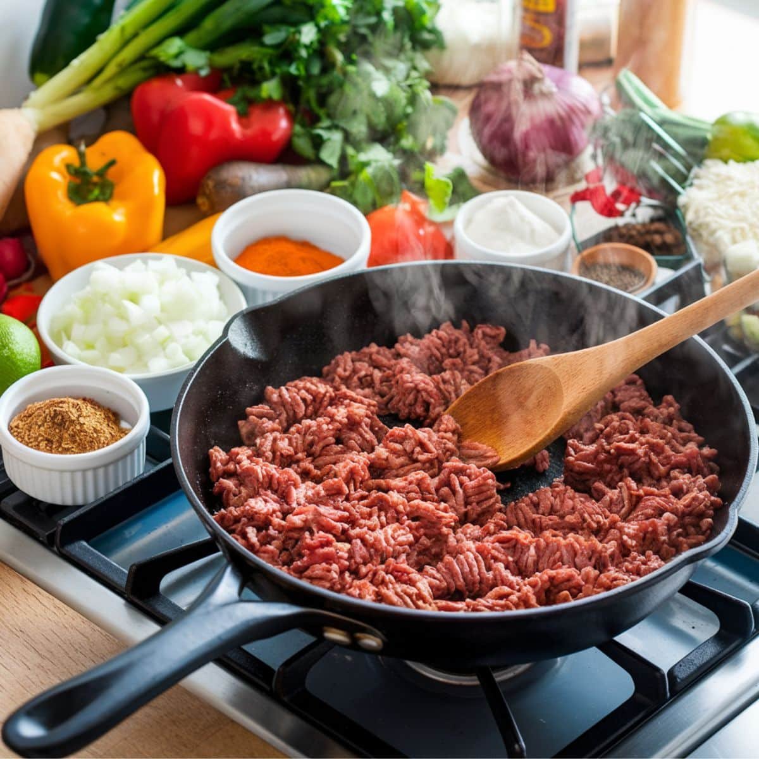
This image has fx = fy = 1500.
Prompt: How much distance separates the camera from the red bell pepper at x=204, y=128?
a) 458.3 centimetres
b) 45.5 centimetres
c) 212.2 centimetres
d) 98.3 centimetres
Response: d

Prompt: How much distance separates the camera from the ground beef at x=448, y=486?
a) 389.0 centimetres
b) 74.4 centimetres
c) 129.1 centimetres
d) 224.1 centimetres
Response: b

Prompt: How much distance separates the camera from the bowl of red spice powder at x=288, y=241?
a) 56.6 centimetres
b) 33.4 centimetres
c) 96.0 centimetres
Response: c

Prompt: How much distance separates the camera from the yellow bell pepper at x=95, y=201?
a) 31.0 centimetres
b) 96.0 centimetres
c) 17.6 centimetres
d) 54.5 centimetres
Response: b

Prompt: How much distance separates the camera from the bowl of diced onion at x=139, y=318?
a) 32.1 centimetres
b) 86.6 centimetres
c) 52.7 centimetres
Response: b

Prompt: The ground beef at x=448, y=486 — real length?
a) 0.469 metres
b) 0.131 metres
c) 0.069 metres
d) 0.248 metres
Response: d

